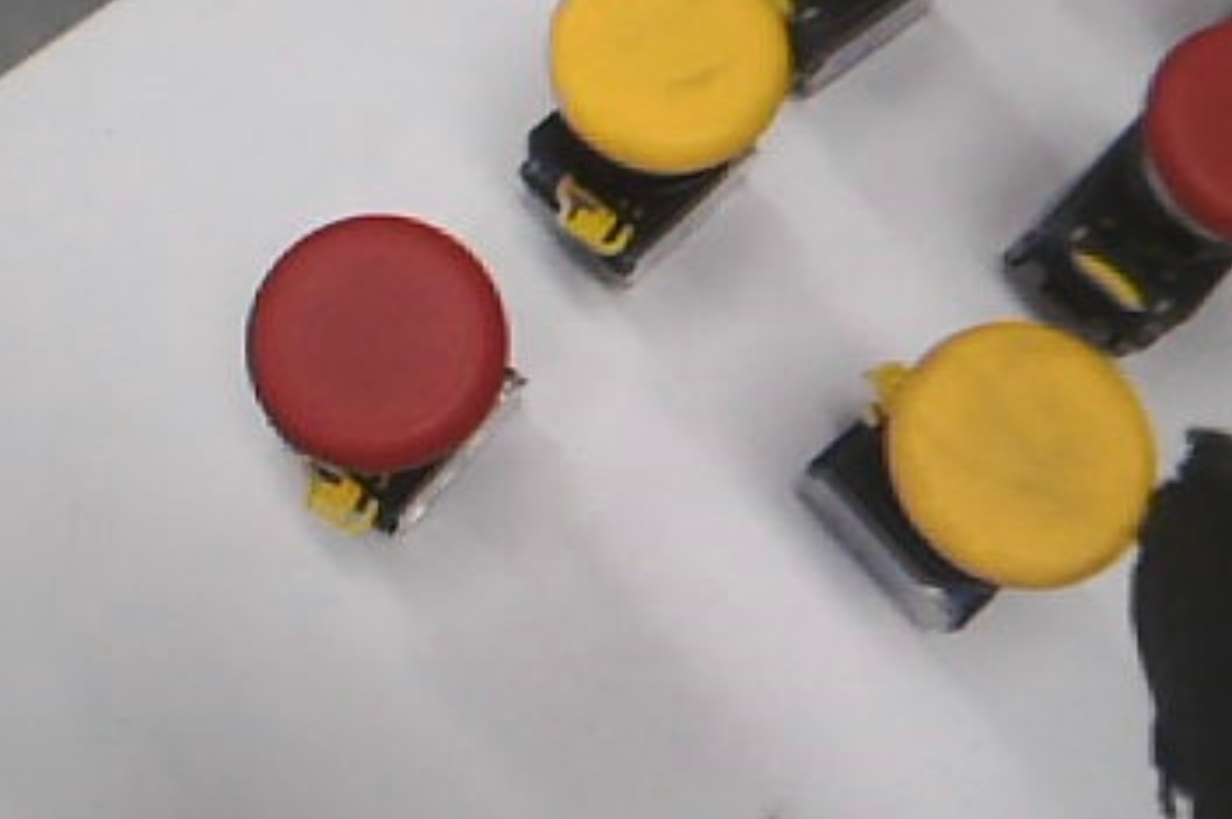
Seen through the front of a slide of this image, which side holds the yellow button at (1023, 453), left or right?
Right
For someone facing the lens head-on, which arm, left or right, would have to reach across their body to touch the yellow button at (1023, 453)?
Right
